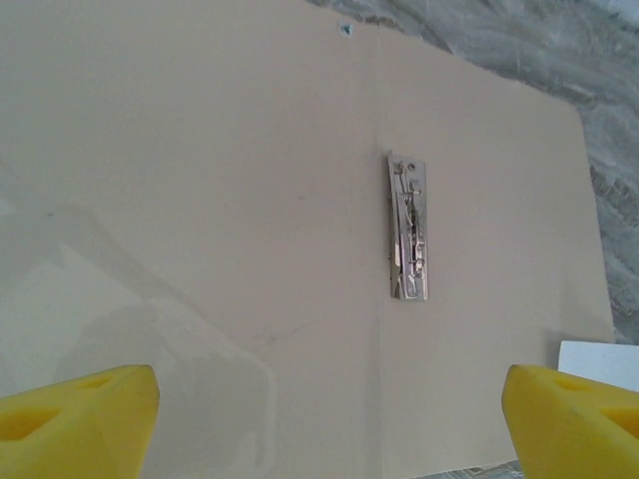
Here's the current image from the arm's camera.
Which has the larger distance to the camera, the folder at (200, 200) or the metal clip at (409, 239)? the metal clip
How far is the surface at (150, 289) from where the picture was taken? 19.7 cm
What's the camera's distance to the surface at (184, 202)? 21.3 cm
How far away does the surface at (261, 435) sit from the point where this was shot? 20.3 cm
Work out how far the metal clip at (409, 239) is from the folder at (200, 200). 13.6 cm
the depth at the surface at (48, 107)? 19.5 cm
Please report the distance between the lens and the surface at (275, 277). 22.3 cm
